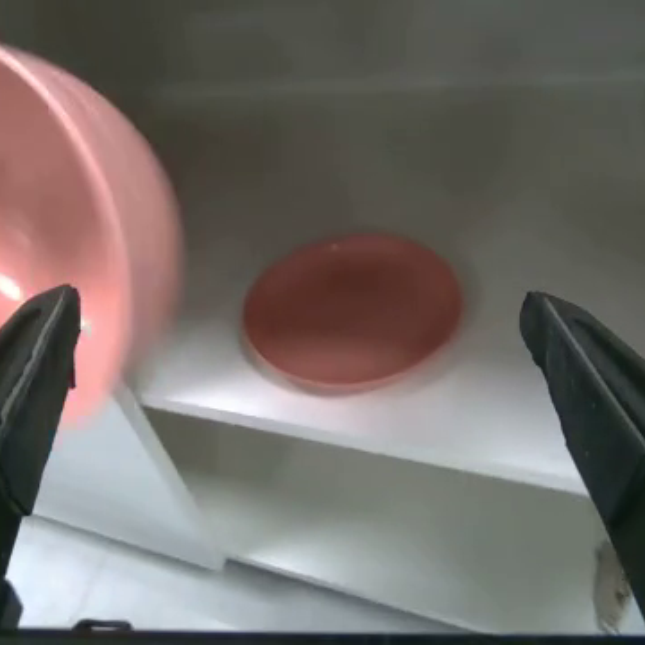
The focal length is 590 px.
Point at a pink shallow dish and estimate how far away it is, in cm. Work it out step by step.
Location: (353, 307)
Edges: (248, 339), (457, 287)
Span in the image = sqrt((457 - 248)**2 + (339 - 287)**2) = 215 px
True span ~ 16.5 cm
Distance = focal length * true span / span in the image = 590 * 16.5 / 215 = 45.3 cm
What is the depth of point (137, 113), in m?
0.779
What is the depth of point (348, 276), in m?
0.487
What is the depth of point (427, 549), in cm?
61.4
